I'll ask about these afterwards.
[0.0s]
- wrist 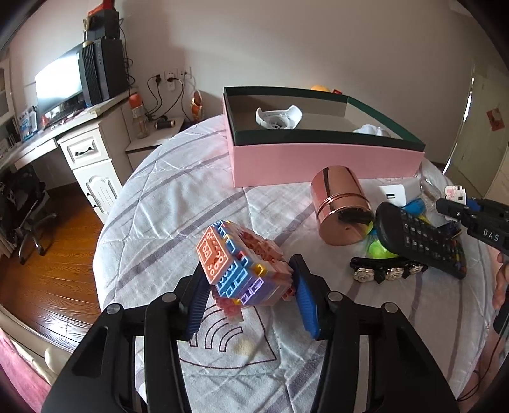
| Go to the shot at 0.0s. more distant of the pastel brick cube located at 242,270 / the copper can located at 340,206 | copper can |
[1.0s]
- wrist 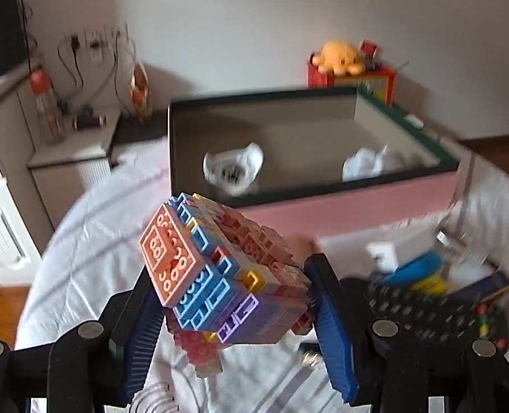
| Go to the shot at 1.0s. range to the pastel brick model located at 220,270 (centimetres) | 7.8 |
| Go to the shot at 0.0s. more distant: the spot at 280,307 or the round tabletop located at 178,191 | round tabletop located at 178,191 |
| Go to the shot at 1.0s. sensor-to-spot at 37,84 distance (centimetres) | 90.0 |
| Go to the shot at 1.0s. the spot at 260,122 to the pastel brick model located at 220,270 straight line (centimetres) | 41.6 |
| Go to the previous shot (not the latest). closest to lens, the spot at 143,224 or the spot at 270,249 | spot at 270,249 |
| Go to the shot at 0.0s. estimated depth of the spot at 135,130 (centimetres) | 90.0 |
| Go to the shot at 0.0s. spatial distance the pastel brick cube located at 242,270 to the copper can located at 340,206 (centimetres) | 8.4 |
